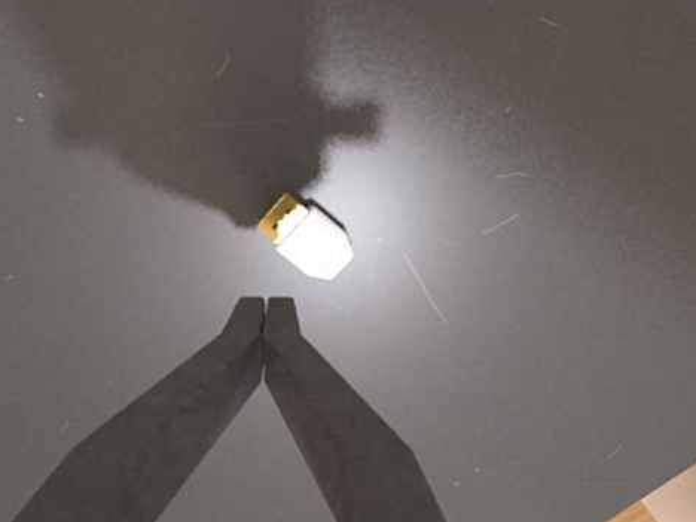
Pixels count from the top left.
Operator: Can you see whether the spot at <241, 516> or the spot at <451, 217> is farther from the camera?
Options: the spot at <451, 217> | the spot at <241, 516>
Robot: the spot at <241, 516>
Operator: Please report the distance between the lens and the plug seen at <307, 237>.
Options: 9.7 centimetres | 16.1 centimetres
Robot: 16.1 centimetres
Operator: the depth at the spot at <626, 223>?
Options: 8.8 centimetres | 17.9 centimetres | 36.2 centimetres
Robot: 17.9 centimetres
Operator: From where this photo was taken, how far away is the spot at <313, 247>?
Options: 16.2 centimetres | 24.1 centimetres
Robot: 16.2 centimetres
